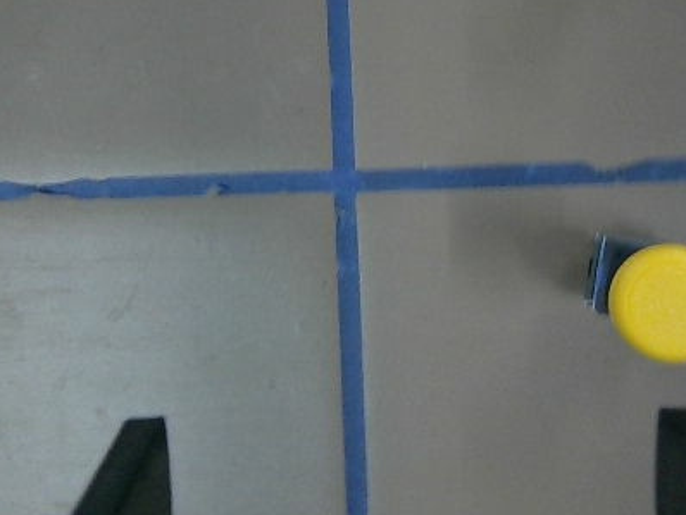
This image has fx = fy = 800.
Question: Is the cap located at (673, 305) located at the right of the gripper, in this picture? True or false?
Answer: True

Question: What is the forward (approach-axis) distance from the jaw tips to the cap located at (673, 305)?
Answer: Approx. 10.3 cm

